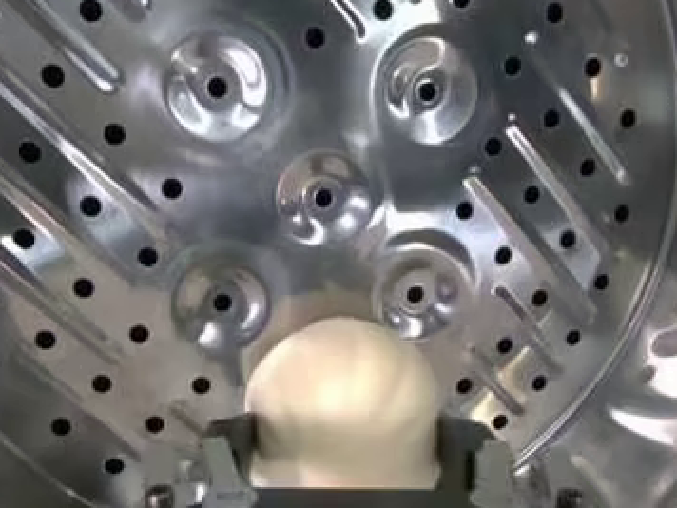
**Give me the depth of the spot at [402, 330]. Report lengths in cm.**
Looking through the camera, the spot at [402, 330] is about 23.7 cm away.

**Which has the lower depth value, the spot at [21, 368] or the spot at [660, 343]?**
In the comparison between the spot at [21, 368] and the spot at [660, 343], the closer to the camera is the spot at [21, 368].

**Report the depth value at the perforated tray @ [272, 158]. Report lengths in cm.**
The camera sees the perforated tray @ [272, 158] at a depth of 21.2 cm.

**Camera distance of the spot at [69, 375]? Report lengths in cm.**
Relative to the camera, the spot at [69, 375] sits at a depth of 21.2 cm.

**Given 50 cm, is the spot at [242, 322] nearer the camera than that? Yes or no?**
yes

